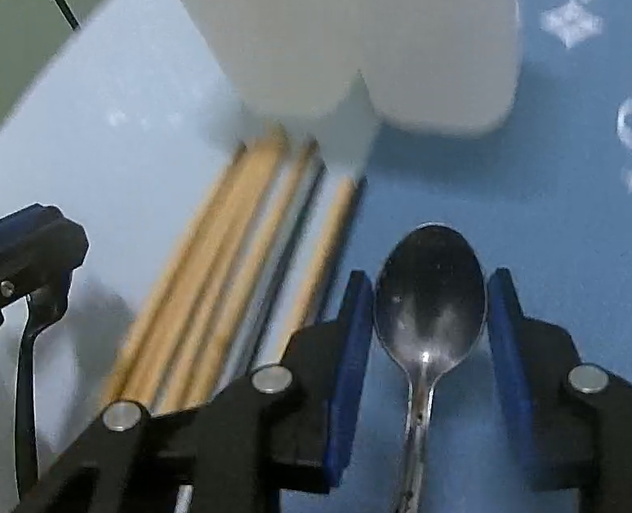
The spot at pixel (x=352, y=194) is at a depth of eight inches.
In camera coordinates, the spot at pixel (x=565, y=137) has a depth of seven inches.
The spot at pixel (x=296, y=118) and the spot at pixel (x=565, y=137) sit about five inches from each other.
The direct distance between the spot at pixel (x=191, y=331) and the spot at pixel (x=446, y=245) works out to five inches.
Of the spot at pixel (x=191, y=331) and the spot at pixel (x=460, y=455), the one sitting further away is the spot at pixel (x=191, y=331).
